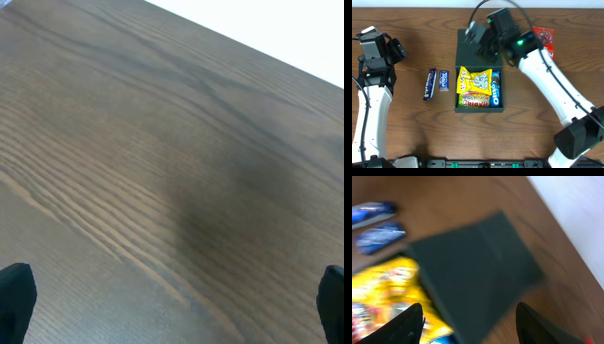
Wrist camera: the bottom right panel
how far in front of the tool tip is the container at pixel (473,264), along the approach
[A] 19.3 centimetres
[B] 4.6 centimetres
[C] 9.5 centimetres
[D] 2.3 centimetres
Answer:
A
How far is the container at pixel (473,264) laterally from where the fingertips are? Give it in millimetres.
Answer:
11 millimetres to the right.
